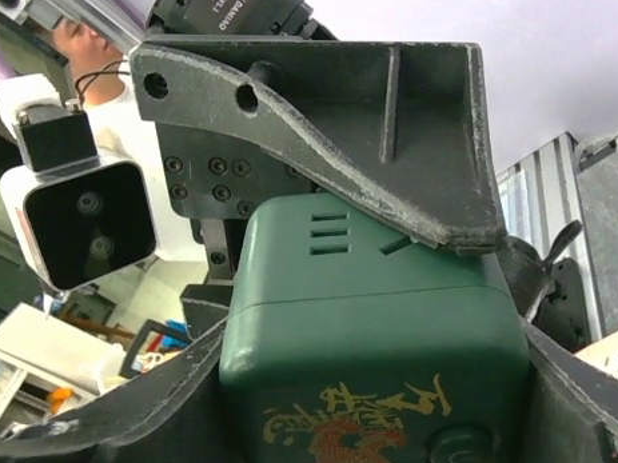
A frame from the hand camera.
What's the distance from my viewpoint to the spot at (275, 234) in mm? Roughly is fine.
About 129mm.
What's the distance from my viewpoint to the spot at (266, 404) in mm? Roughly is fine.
About 103mm.
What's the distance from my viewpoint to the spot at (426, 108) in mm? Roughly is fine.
About 159mm.
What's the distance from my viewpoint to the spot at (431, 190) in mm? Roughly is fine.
About 120mm.
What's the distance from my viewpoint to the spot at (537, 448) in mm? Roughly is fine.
About 100mm.
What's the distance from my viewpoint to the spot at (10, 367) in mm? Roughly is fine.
About 3276mm.
